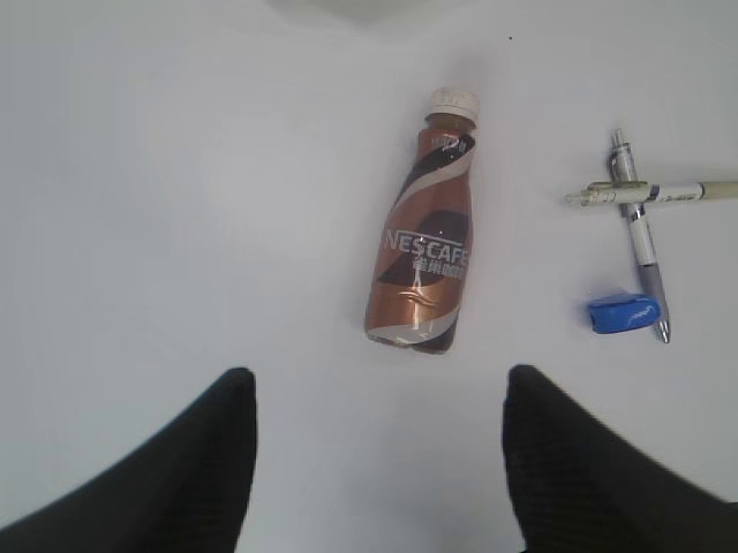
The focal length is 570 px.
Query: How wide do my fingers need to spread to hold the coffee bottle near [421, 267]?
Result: 2.0 inches
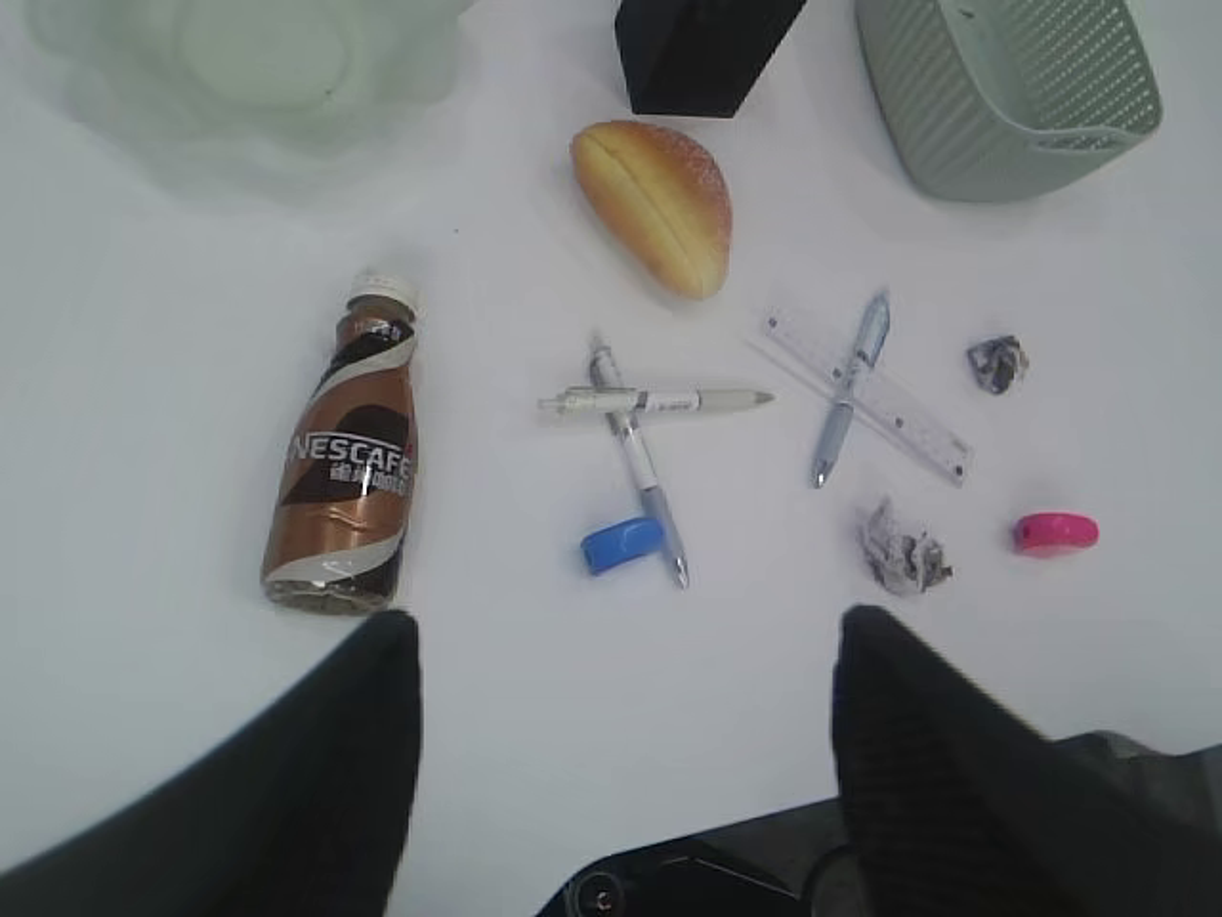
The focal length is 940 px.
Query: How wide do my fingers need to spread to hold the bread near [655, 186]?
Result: 2.6 inches
